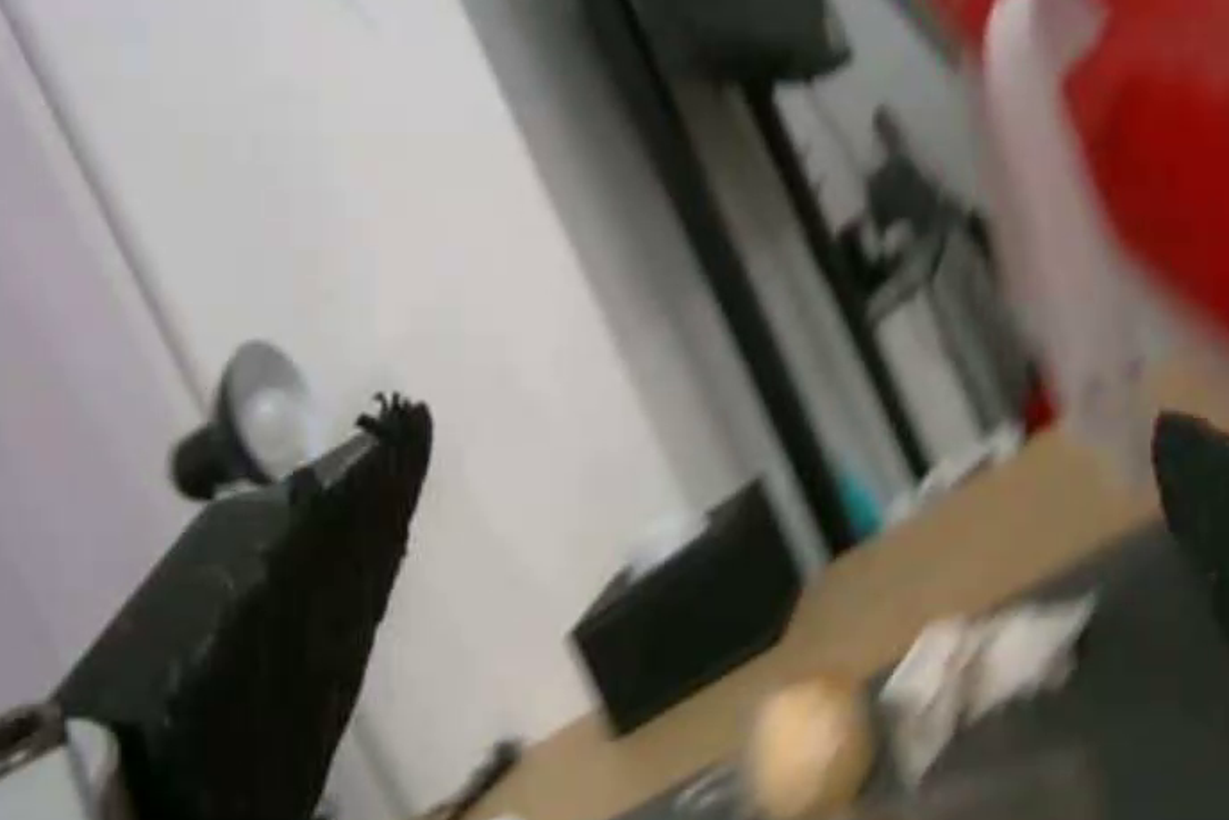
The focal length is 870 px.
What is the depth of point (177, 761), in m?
0.073
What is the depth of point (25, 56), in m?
1.056
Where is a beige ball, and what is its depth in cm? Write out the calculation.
Position in the image: (808, 751)
Edge pixels: (745, 754), (872, 754)
Apparent size = 872 - 745 = 127 px
Actual size ≈ 7.5 cm
Distance = focal length × actual size / apparent size = 870 × 7.5 / 127 = 51.4 cm
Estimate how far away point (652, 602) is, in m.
0.822
